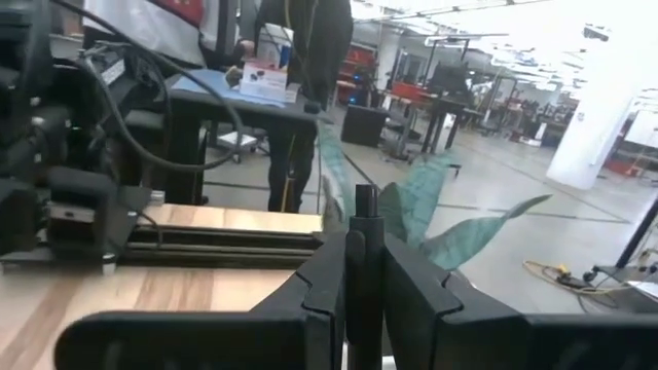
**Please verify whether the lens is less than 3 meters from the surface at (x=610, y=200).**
no

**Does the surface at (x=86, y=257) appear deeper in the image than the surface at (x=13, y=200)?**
yes

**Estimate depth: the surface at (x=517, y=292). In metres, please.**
2.17 meters

